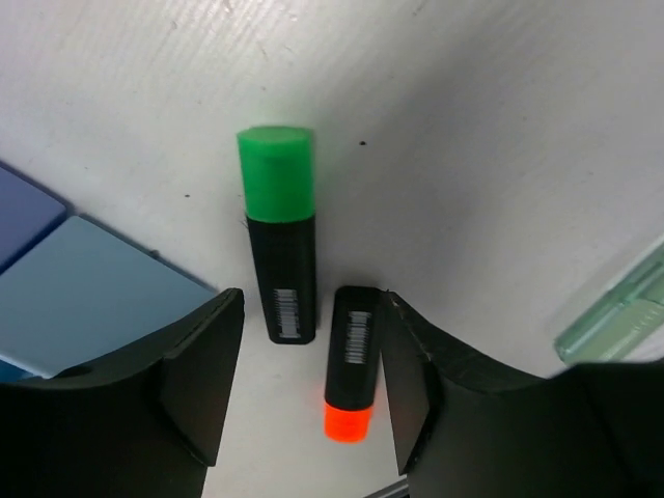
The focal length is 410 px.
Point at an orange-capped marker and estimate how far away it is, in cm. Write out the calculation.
Location: (354, 337)
Edge pixels: (327, 362), (377, 367)
Apparent span = sqrt((377 - 327)^2 + (367 - 362)^2) = 50 px
True span: about 2.5 cm
Depth = focal length * true span / apparent span = 410 * 2.5 / 50 = 20.5 cm
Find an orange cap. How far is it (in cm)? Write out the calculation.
Location: (347, 425)
Edge pixels: (325, 421), (367, 425)
Apparent span = sqrt((367 - 325)^2 + (425 - 421)^2) = 42 px
True span: about 2.4 cm
Depth = focal length * true span / apparent span = 410 * 2.4 / 42 = 23.4 cm
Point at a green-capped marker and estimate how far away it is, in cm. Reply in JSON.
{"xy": [275, 153], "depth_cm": 14.1}
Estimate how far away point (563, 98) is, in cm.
14.0
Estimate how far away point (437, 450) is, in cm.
7.5
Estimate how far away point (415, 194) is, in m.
0.164
